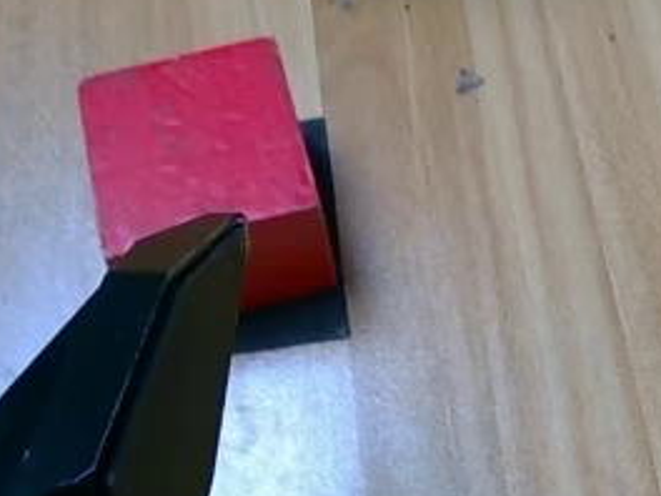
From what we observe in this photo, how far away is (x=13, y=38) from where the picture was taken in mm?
256

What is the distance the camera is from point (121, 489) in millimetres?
84

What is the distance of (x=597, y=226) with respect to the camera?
8.68 inches

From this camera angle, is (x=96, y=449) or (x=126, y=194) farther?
(x=126, y=194)

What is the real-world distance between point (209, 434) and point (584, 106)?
0.152 metres

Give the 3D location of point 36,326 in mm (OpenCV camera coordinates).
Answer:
(-62, 17, 221)

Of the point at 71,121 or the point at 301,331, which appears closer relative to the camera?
the point at 301,331

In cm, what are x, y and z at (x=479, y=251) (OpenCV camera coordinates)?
(3.4, 0.1, 22.1)

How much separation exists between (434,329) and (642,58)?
0.088 metres

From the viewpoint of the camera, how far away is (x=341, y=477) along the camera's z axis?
20.3 centimetres

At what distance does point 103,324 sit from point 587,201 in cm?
15.0

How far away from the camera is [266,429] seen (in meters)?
0.208

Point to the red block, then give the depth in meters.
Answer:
[204, 169], 0.188 meters

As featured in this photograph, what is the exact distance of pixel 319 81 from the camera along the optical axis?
0.244m

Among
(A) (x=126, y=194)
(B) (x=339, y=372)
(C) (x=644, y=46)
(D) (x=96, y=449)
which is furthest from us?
(C) (x=644, y=46)

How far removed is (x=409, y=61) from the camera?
0.244 meters

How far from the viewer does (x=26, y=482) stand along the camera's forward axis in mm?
82

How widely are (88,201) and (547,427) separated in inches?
4.52
